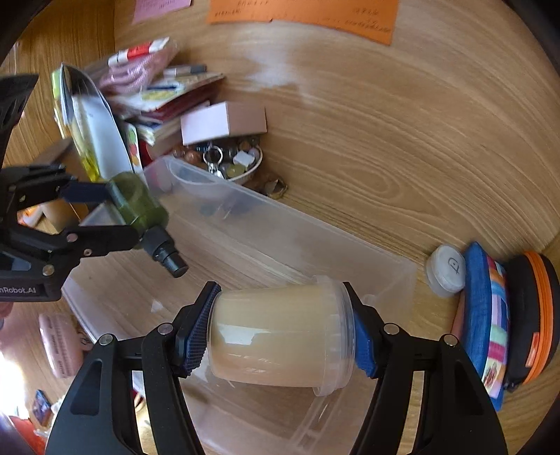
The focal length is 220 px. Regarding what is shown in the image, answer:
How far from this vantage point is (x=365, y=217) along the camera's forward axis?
262 mm

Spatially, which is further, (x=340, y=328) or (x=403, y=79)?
(x=403, y=79)

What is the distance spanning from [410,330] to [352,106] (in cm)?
23.8

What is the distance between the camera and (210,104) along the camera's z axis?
234mm

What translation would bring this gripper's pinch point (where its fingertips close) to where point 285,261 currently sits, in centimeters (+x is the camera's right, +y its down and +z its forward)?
(0.8, -0.8, 8.3)

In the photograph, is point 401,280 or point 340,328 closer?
point 340,328

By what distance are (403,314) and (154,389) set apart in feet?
0.444

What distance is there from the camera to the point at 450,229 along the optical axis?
205 millimetres

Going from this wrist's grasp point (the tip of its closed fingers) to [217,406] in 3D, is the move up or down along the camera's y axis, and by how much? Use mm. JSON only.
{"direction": "down", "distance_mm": 101}

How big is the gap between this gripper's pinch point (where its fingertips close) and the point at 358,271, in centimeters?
7.7

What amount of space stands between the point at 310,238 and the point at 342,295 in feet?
0.259

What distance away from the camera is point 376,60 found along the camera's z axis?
13.4 cm

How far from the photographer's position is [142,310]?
16.8 centimetres

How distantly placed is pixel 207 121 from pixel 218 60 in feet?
0.336

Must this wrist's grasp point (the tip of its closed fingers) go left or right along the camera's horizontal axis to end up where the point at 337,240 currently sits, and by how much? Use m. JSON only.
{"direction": "right", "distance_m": 0.044}

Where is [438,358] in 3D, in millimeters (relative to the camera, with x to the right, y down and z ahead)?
(62, 48, 55)

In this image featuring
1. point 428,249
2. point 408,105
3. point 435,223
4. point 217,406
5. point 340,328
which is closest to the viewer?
point 340,328

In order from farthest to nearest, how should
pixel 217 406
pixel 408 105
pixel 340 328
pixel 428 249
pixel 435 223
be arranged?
1. pixel 428 249
2. pixel 435 223
3. pixel 408 105
4. pixel 217 406
5. pixel 340 328

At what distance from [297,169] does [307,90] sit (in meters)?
0.101

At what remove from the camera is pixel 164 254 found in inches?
5.05

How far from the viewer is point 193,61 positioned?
8.16 inches

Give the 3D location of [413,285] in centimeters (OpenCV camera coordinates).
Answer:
(9.6, 3.7, 12.6)

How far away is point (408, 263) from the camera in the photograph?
138 mm

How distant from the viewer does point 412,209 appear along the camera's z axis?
22.0 cm

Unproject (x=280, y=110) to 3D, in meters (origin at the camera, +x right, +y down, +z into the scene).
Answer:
(0.005, -0.139, 0.218)

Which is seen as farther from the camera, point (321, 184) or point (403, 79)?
point (321, 184)

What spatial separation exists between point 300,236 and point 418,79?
0.610ft
